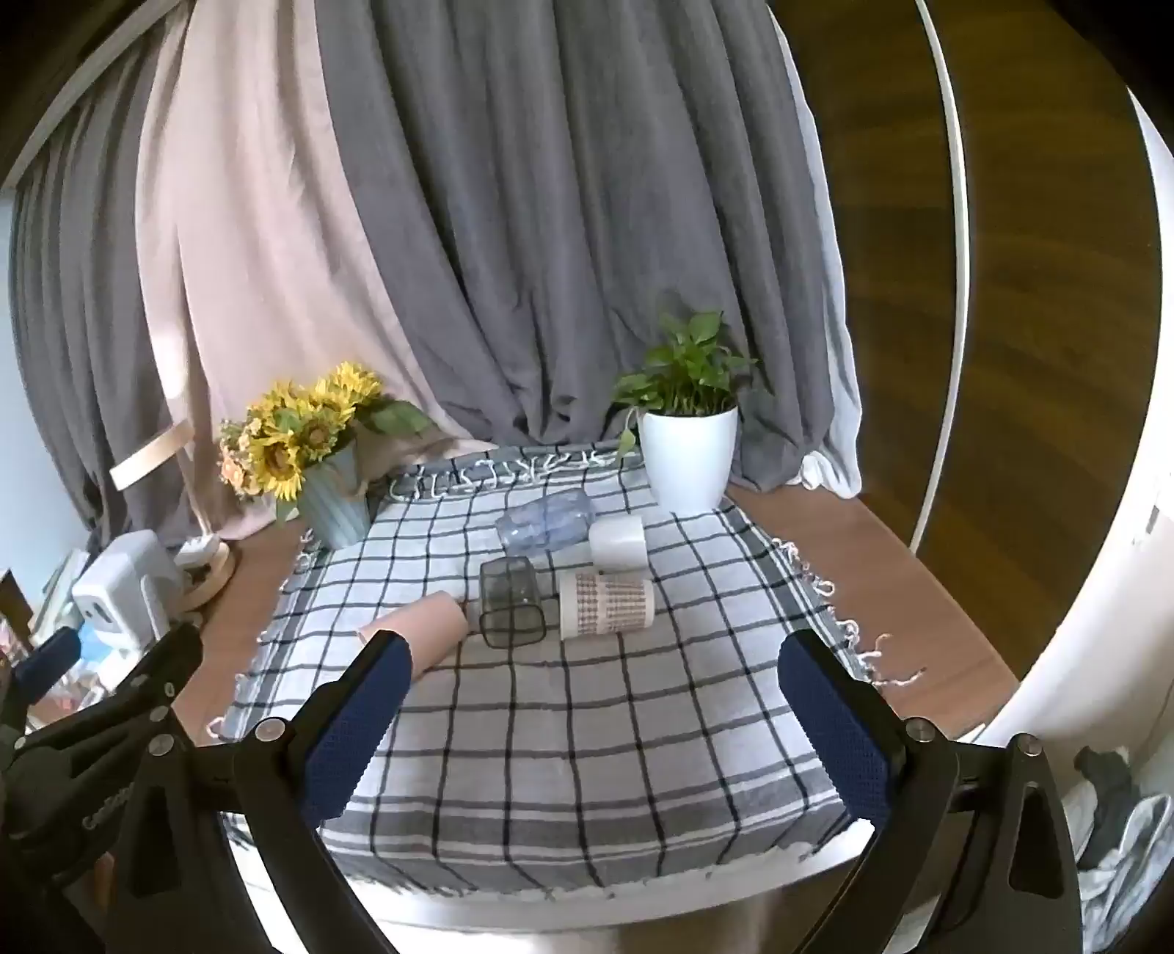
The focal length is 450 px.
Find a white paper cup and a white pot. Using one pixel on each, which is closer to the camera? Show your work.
White paper cup: at (596, 604), depth: about 42.7 cm
White pot: at (687, 452), depth: about 56.7 cm
Depths: 42.7 < 56.7
Answer: white paper cup
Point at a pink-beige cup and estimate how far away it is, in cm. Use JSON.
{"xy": [434, 624], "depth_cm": 42.7}
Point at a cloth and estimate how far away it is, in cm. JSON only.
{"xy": [560, 173], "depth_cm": 48.0}
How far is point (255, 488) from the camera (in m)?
0.484
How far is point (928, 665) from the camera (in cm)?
35.2
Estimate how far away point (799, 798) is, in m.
0.274
